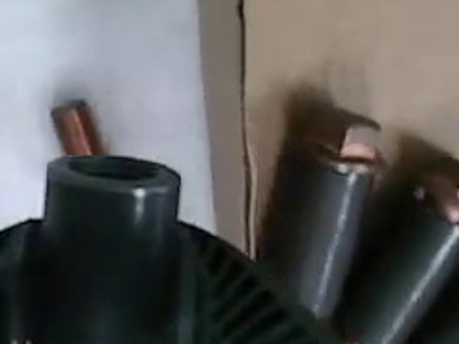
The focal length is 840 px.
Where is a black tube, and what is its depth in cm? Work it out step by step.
Position in the image: (109, 229)
Endpoints: (36, 291), (168, 300)
Size in the image = sqrt((168 - 36)^2 + (300 - 291)^2) = 132 px
Real size: about 1.9 cm
Depth = focal length * real size / size in the image = 840 * 1.9 / 132 = 12.1 cm
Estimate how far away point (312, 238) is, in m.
0.182
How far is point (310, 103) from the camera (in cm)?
19.1
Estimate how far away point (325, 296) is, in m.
0.186
